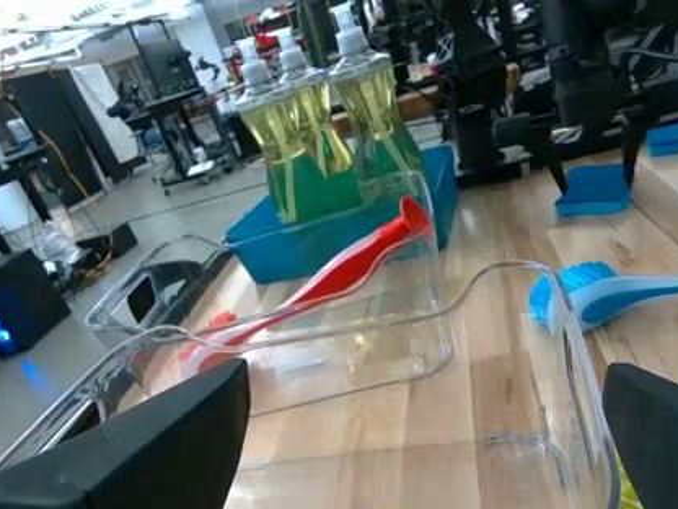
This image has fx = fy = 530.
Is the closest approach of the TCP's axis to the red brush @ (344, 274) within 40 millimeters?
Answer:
No.
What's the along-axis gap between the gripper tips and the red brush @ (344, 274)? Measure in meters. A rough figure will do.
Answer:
0.25 meters.
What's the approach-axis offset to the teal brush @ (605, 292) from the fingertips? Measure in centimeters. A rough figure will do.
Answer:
Around 25 centimeters forward.
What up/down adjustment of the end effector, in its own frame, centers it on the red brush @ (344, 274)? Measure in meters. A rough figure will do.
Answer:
The up/down offset of the red brush @ (344, 274) from the tool axis, in the end effector's frame, is 0.05 meters down.
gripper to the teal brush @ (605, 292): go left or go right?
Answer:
Right.
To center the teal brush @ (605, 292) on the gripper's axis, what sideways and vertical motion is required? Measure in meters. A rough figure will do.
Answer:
The gripper should go 0.14 meters right and 0.07 meters down.
